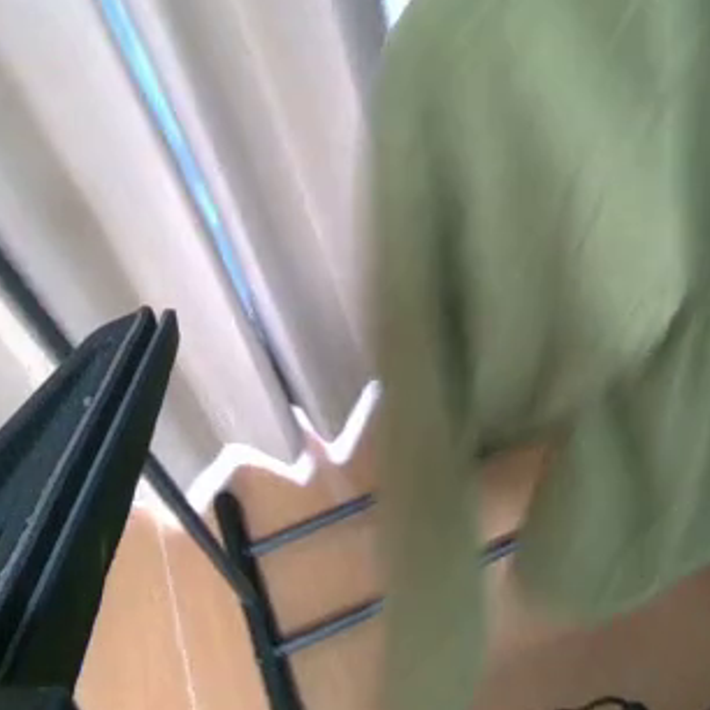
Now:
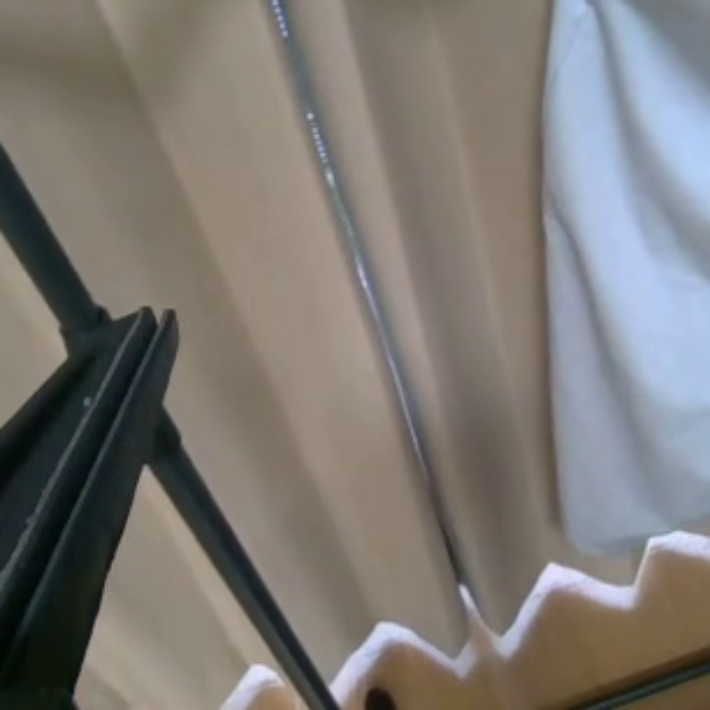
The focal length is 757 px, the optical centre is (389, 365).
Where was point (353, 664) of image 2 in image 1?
[206, 477]
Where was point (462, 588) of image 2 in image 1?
[295, 408]
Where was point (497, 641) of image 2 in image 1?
[329, 447]
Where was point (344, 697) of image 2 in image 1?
[202, 507]
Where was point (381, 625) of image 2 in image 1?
[228, 446]
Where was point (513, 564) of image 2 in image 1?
[339, 384]
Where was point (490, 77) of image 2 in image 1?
out of view
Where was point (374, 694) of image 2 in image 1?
[223, 497]
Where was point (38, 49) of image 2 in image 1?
out of view
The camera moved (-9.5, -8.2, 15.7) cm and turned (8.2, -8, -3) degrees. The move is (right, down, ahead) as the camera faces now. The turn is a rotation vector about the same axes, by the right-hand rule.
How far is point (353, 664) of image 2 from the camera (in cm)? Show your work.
Match in image 1: (206, 477)
Lens distortion: small
With the camera's turn undone = (206, 477) rotated by (-8.2, 8, 3) degrees = (303, 580)
Shift in y = 580 - 664 = -84 px
Pixels from centre = 580 - 365 = 215 px
Depth = (focal length · move down - pixels from centre · move ahead) / shift = (757 · (-8.2) - 215 · 15.7) / (-84) = (-6207.4 - 3375.5) / (-84) = -9582.9 / (-84) = 114.1 cm
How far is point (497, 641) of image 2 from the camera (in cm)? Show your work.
Match in image 1: (329, 447)
Lens distortion: small
With the camera's turn undone = (329, 447) rotated by (-8.2, 8, 3) degrees = (428, 558)
Shift in y = 558 - 641 = -83 px
Pixels from centre = 558 - 365 = 193 px
Depth = (focal length · move down - pixels from centre · move ahead) / shift = (757 · (-8.2) - 193 · 15.7) / (-83) = (-6207.4 - 3030.1) / (-83) = -9237.5 / (-83) = 111.3 cm
